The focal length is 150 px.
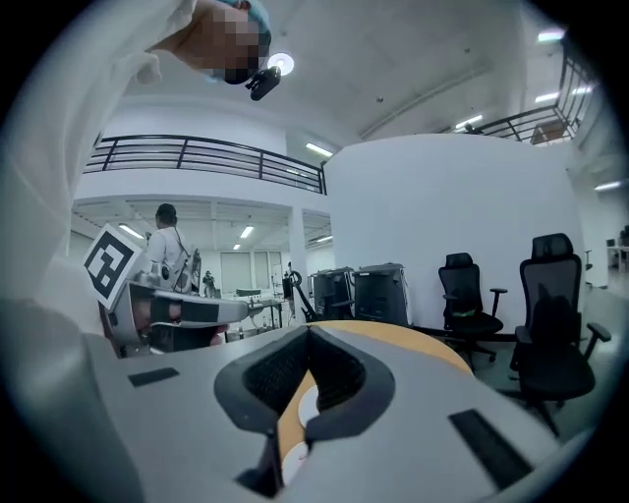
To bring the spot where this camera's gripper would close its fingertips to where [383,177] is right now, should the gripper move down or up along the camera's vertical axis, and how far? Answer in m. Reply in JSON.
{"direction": "up", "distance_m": 1.316}

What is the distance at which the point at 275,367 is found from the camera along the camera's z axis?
0.228ft

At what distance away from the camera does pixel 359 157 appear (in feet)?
8.316

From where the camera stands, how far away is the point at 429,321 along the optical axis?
1.571 metres

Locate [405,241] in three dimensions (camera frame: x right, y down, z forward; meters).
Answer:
(1.364, -0.179, 1.928)

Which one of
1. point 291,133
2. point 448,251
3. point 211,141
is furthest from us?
point 291,133

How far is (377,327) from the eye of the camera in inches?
30.12

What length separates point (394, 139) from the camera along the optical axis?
1.920 metres

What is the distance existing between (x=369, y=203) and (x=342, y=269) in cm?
123.7

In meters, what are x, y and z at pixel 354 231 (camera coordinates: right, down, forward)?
(0.812, -0.416, 2.695)

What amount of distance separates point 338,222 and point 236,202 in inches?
78.18

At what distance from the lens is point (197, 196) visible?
1850 millimetres

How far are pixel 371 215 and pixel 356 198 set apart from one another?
493 millimetres

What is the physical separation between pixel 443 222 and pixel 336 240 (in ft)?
6.410

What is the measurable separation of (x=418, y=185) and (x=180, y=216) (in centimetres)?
422.7

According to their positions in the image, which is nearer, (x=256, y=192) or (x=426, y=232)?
(x=426, y=232)

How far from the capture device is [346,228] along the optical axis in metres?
2.851

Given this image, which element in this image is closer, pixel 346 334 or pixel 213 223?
pixel 346 334

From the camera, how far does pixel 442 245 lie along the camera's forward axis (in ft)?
4.989

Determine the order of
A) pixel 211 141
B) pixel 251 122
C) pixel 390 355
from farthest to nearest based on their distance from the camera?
pixel 251 122
pixel 211 141
pixel 390 355

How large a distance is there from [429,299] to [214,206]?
3713 mm

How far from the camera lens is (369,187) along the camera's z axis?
7.864ft

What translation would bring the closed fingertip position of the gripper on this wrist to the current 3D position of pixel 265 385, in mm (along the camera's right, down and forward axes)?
(-17, 16, -46)

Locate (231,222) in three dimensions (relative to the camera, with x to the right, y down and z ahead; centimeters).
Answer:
(-182.1, -71.5, 313.8)

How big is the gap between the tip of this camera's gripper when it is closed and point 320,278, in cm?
223.0

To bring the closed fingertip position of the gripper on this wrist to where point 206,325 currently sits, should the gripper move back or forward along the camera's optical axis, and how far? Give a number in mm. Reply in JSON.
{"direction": "forward", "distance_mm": 29}

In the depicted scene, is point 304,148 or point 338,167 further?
point 304,148
